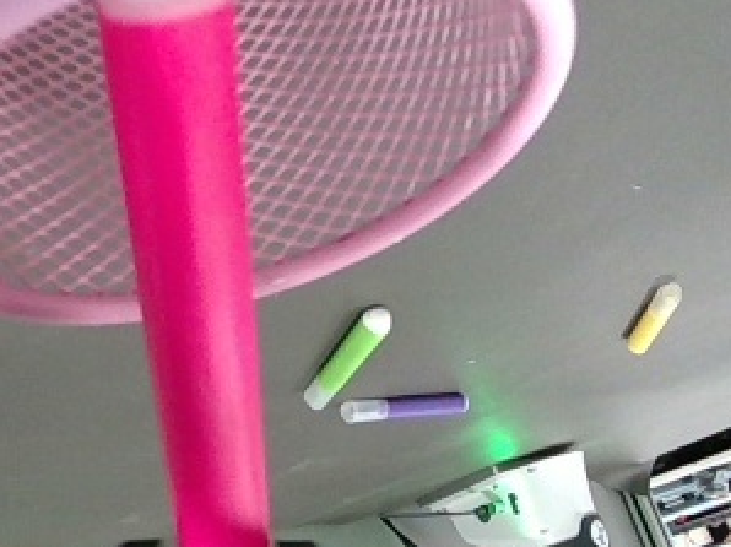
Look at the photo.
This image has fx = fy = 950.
<question>Distance of the surface at <462, 177> from the lens? (Unit: cm)</question>
<answer>15cm.</answer>
<question>Looking at this photo, what's the depth of the surface at <199, 467>? (Unit: cm)</question>
<answer>13cm.</answer>
<question>i need the depth for the surface at <513, 231>
(Unit: cm)</question>
<answer>44cm.</answer>
<question>the depth at the surface at <599, 273>? (Unit: cm)</question>
<answer>55cm.</answer>
<question>Which is at a greater distance from the camera, the surface at <636, 74> or the surface at <538, 540>?</question>
<answer>The surface at <538, 540>.</answer>
<question>Give the depth of the surface at <729, 175> relative to the camera. (Unit: cm)</question>
<answer>47cm.</answer>
<question>Distance between the surface at <199, 467> and the surface at <636, 74> please
(Unit: cm)</question>
<answer>26cm.</answer>
